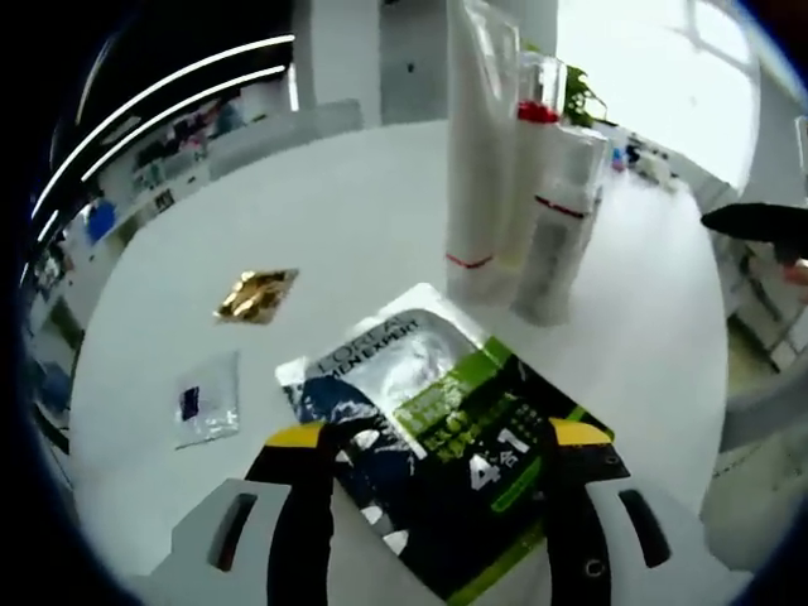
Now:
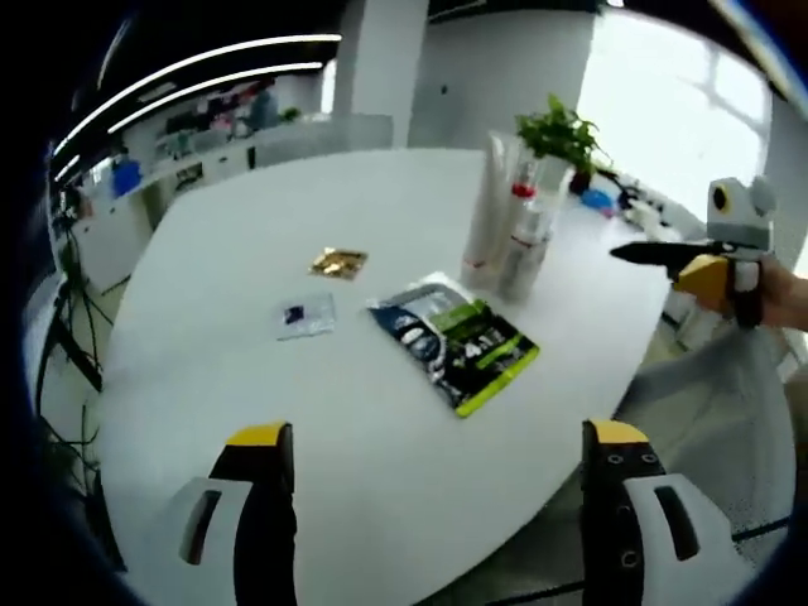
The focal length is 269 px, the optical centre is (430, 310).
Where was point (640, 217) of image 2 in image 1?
[652, 167]
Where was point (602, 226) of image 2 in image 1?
[616, 181]
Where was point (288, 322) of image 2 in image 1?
[184, 417]
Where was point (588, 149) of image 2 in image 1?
[582, 96]
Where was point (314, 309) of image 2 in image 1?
[212, 393]
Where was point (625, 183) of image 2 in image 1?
[625, 134]
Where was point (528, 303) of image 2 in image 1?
[569, 323]
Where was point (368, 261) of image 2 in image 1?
[294, 285]
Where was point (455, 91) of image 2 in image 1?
[422, 68]
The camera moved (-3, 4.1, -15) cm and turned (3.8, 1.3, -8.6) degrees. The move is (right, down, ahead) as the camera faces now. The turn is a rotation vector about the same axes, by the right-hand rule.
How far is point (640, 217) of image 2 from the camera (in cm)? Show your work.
Same point in image 1: (652, 167)
Lens distortion: too large to triangulate
Estimated depth ~ 78.5 cm
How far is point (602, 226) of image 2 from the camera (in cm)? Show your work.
Same point in image 1: (616, 181)
Lens distortion: too large to triangulate
Estimated depth ~ 65.5 cm
